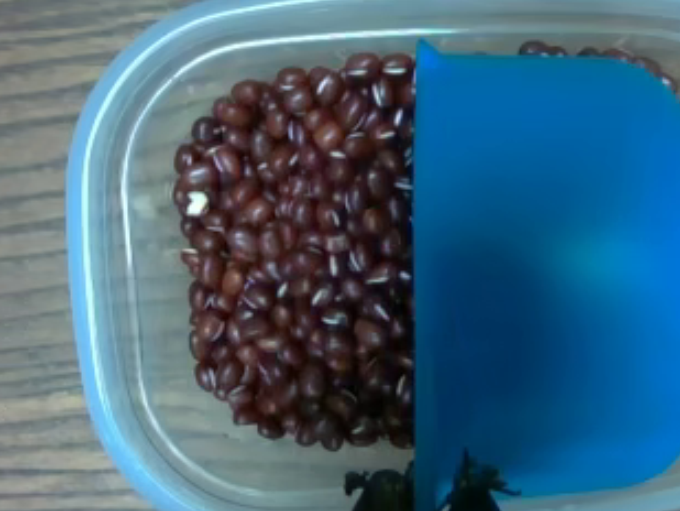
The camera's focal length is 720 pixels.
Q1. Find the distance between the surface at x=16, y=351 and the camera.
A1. Maybe 0.226 m.

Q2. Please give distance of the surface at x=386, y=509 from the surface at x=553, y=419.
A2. About 0.038 m.

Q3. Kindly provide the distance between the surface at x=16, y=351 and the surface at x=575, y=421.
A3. It's about 0.177 m.

